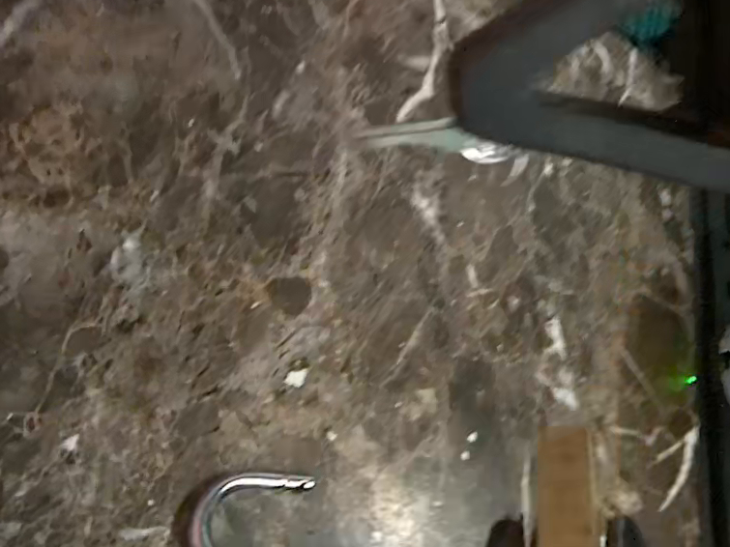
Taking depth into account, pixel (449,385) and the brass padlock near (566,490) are 8.2 in apart.
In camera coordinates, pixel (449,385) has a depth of 11.5 in.
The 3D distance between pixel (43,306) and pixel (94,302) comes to 0.5 in.
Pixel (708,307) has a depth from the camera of 15.3 in.
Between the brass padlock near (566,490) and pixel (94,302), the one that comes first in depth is the brass padlock near (566,490).
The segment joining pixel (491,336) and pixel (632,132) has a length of 7.7 in.
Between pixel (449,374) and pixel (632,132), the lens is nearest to pixel (632,132).
